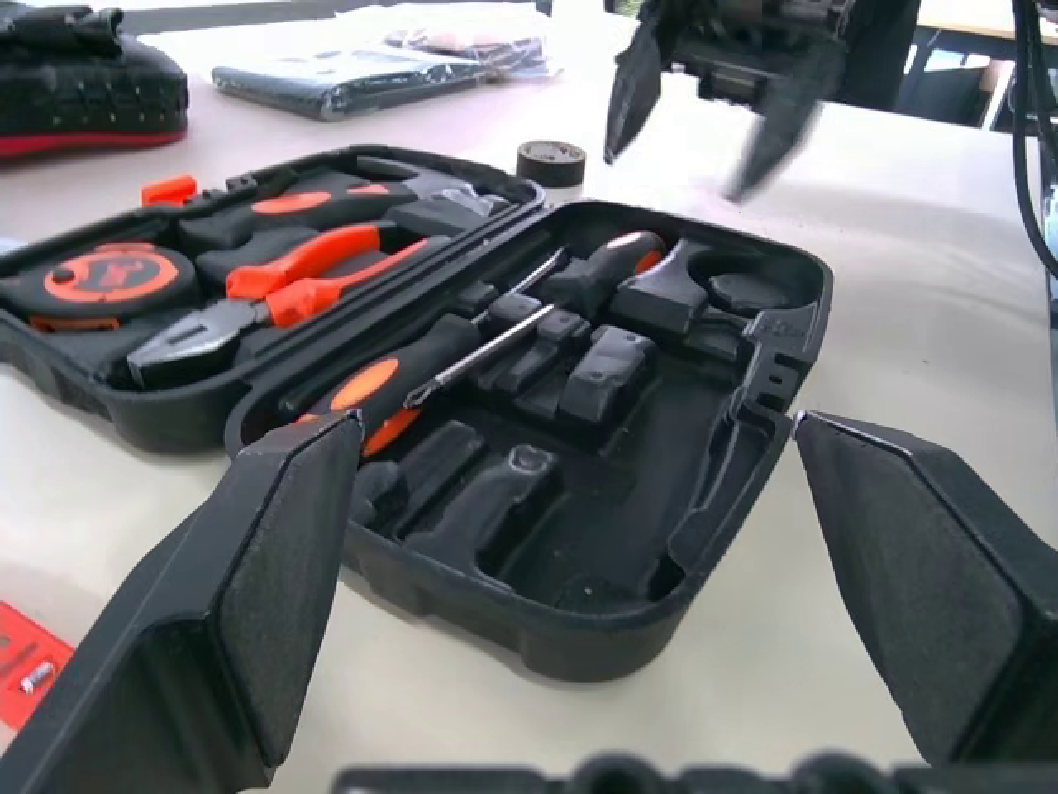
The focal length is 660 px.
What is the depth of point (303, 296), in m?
0.241
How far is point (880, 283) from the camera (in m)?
0.348
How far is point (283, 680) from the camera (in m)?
0.071
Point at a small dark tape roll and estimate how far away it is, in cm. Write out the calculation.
Position in the image: (549, 162)
Opposite edges: (516, 164), (584, 164)
Apparent span = 584 - 516 = 68 px
Actual span ~ 4.7 cm
Depth = focal length * actual span / apparent span = 660 * 4.7 / 68 = 45.6 cm
